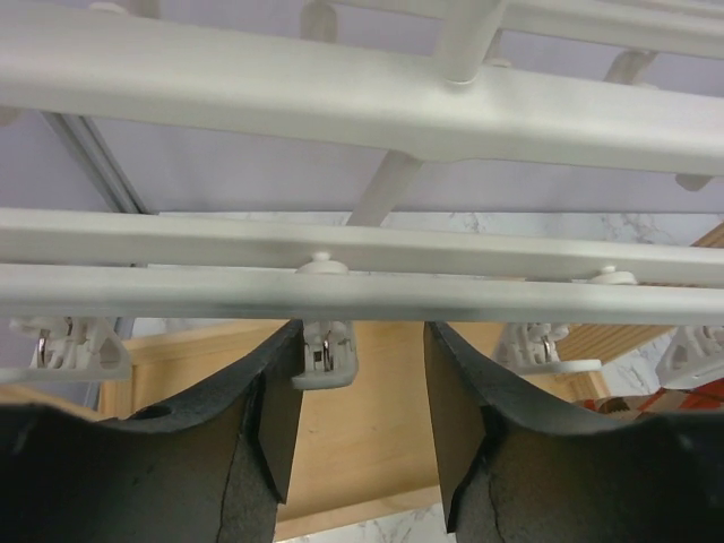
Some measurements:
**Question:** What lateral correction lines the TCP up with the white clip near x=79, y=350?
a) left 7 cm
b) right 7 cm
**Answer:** a)

